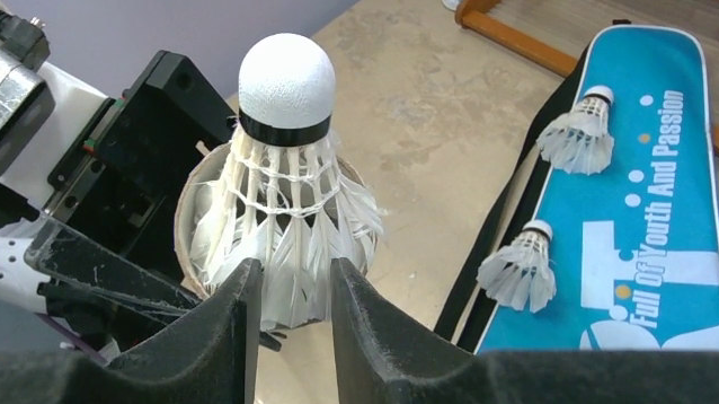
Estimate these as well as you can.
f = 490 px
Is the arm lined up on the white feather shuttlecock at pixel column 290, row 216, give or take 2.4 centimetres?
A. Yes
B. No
A. Yes
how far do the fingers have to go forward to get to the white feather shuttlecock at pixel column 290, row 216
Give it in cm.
0.8 centimetres
